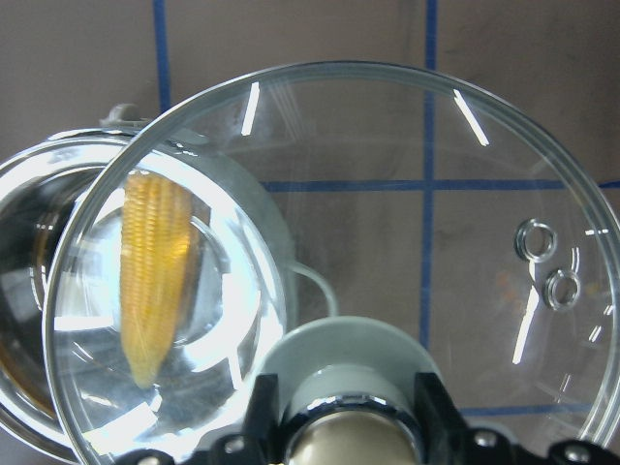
how far away is the surface at [398, 149] from the surface at [271, 193]
A. 3in B. 2in C. 5in D. 8in
C. 5in
From where this photo was taken, how far away is the surface at [271, 193]?
A. 9in B. 17in C. 30in
B. 17in
Can you tell how far the surface at [305, 229] is from the camera?
A. 11in B. 17in C. 8in
B. 17in
Let me check the distance from the surface at [483, 73] to the surface at [305, 229].
A. 3in B. 9in C. 5in D. 15in
B. 9in
Which is nearer to us in this shot, the surface at [272, 324] or the surface at [398, 149]?
A. the surface at [272, 324] B. the surface at [398, 149]
A. the surface at [272, 324]
What's the range from the camera to the surface at [483, 73]?
A. 10in B. 29in C. 17in D. 5in
C. 17in
I want to know how far the surface at [361, 182] is from the camera.
A. 17in B. 8in
A. 17in
